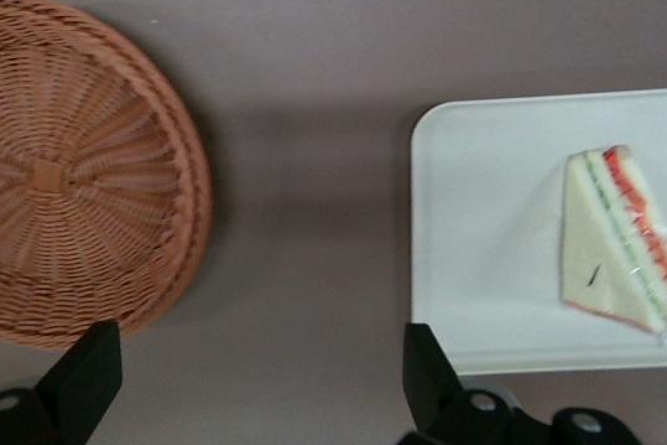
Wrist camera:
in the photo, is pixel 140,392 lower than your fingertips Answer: yes
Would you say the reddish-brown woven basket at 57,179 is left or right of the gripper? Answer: left
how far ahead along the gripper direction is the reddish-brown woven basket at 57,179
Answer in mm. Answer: 257
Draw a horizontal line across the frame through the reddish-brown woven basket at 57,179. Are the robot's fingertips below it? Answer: yes
